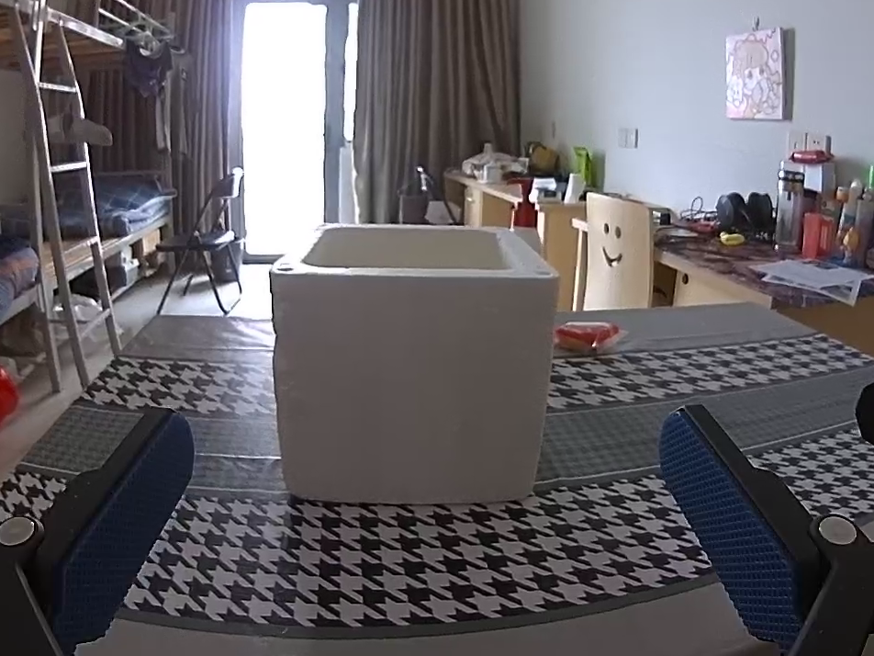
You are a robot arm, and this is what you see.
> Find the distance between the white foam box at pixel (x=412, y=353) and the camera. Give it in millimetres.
326 millimetres
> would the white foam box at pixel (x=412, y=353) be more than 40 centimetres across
no
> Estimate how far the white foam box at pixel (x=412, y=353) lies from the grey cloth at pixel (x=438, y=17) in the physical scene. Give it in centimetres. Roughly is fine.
392 centimetres
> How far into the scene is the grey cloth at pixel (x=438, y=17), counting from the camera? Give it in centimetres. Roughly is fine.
386 centimetres
